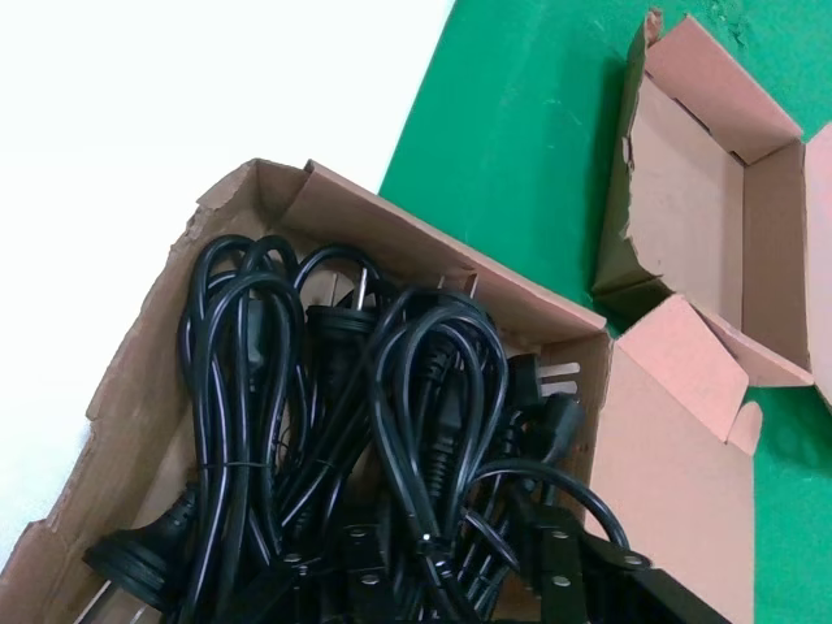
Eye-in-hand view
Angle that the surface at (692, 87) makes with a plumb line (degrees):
8
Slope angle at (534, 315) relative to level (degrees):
84
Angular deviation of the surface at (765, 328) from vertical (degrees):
4
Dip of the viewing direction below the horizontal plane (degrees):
59
